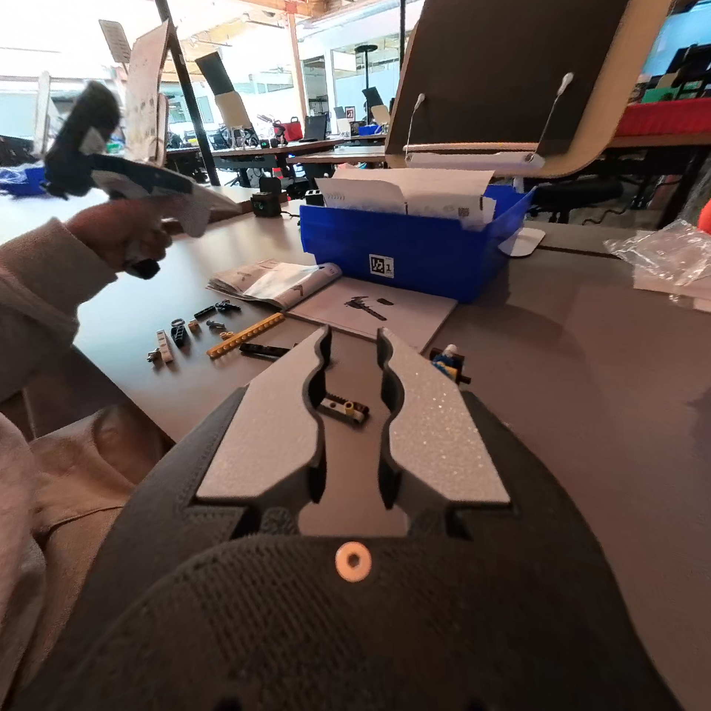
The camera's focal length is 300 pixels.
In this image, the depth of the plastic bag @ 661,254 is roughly 41.7 centimeters.
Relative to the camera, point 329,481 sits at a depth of 20.4 centimeters.
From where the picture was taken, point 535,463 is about 7.1 centimeters away.
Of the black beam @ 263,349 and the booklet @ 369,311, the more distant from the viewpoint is the booklet.
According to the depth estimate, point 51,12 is 361.9 centimeters from the camera.
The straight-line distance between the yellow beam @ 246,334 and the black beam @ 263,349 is 4.7 centimeters.
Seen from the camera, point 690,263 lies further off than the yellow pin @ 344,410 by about 14.7 centimeters.
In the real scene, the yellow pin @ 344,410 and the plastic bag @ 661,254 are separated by 50.6 centimeters, point to point.
